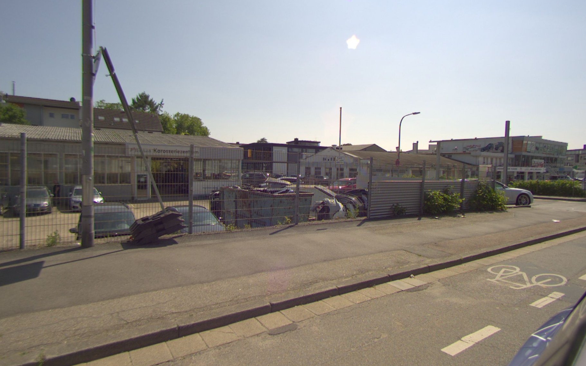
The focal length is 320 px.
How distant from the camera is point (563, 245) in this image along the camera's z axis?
740cm

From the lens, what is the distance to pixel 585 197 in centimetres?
2317

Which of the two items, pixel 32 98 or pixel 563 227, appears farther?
pixel 32 98

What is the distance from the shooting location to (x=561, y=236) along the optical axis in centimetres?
886

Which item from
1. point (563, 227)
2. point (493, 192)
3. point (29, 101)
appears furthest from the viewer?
point (29, 101)

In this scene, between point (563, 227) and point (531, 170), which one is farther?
point (531, 170)

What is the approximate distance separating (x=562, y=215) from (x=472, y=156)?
6402 centimetres

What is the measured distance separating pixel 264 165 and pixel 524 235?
656 centimetres

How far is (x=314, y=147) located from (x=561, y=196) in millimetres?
55821

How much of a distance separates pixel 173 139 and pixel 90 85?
28.3 meters

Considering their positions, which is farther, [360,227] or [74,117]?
[74,117]

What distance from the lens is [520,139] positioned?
248 ft

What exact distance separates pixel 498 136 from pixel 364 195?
281ft

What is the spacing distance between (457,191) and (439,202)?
1659 millimetres

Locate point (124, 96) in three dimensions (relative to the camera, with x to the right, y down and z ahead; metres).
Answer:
(-2.59, -1.28, 4.81)

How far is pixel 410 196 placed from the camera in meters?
10.1

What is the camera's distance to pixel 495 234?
26.9 ft

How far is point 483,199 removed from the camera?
12.3 m

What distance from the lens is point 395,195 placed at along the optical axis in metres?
9.57

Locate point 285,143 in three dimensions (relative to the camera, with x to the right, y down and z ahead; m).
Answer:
(-1.62, -8.48, 71.62)

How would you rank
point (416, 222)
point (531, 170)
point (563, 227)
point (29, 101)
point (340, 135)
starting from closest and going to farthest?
point (416, 222)
point (563, 227)
point (340, 135)
point (29, 101)
point (531, 170)

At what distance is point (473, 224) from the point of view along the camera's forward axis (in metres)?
9.08

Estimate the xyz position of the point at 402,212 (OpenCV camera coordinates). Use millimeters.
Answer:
(3319, 848, 9844)
